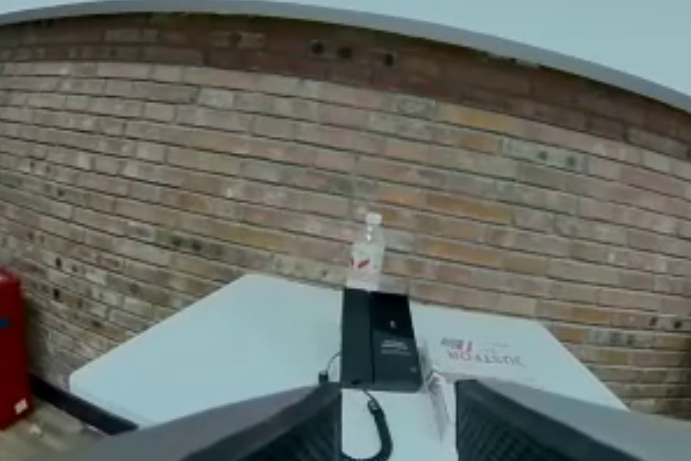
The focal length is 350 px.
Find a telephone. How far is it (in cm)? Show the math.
Position in the image: (380, 338)
Edges: (343, 339), (415, 339)
Apparent size = 415 - 343 = 72 px
Real size ≈ 11.6 cm
Depth = focal length × real size / apparent size = 350 × 11.6 / 72 = 56.4 cm
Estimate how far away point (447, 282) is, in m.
0.932
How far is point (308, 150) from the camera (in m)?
0.915
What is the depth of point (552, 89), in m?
0.900
